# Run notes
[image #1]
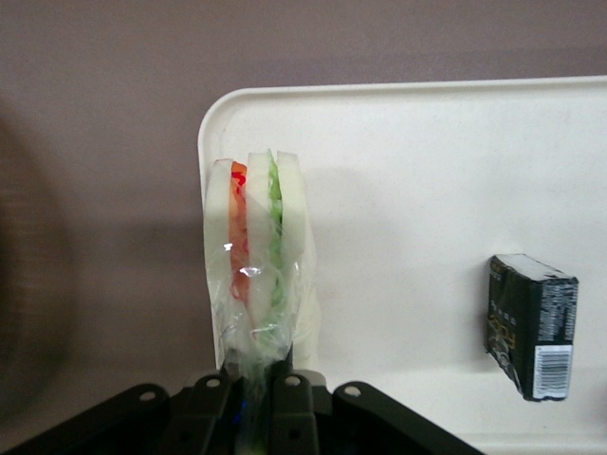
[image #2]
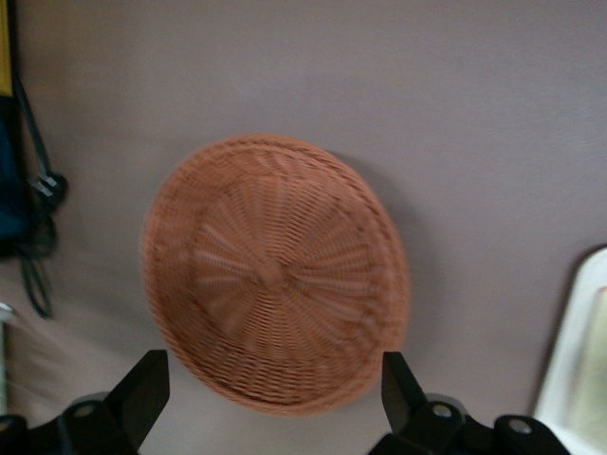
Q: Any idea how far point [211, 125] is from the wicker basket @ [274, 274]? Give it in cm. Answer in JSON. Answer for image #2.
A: {"estimate_cm": 18.3}
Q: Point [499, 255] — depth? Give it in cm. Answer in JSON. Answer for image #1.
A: {"estimate_cm": 25.0}
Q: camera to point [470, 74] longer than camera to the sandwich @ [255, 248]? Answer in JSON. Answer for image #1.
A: {"estimate": true}
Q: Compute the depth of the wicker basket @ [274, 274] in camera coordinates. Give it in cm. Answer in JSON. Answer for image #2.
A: {"estimate_cm": 40.9}
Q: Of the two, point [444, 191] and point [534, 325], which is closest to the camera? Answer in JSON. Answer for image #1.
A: {"estimate": "point [534, 325]"}
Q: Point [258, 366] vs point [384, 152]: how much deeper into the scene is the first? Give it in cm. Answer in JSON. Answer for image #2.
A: {"estimate_cm": 6.7}
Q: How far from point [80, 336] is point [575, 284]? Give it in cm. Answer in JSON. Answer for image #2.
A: {"estimate_cm": 63.7}
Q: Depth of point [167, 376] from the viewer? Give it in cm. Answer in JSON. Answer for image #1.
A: {"estimate_cm": 27.9}
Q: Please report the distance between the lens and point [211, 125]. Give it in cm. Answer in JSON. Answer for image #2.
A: {"estimate_cm": 41.7}
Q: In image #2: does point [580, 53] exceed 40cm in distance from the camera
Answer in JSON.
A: {"estimate": false}
